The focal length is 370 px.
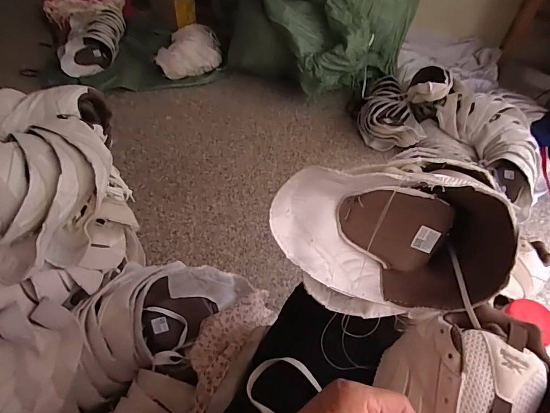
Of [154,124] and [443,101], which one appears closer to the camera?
[443,101]

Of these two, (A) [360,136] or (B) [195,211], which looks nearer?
(B) [195,211]

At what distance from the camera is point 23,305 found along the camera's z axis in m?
0.502

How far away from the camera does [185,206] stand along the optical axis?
104.4 cm

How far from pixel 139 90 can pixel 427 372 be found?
1398 millimetres

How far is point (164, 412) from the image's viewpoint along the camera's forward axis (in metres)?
0.482

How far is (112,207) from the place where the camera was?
64.3 cm

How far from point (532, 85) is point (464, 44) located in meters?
0.399

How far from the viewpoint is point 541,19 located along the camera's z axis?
4.790 ft

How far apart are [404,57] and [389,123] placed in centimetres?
54.0

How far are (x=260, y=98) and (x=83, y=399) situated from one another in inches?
45.98

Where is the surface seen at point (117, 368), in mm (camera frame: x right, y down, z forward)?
(-229, 235, 534)

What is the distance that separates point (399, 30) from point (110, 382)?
4.687 feet

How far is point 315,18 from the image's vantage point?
128.3 cm

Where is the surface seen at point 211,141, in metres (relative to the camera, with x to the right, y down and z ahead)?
(-0.216, -0.220, 1.247)

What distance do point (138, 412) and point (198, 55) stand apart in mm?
1321

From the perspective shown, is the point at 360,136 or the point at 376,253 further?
the point at 360,136

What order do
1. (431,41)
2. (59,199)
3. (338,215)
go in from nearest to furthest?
(338,215), (59,199), (431,41)

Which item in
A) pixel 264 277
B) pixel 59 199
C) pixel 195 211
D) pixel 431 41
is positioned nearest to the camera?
pixel 59 199

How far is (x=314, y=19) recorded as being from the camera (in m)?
1.282

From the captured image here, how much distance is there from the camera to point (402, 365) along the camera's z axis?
1.130 ft

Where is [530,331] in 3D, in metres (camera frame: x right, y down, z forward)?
(0.243, 0.119, 0.349)

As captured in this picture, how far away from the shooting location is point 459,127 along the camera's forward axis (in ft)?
3.613
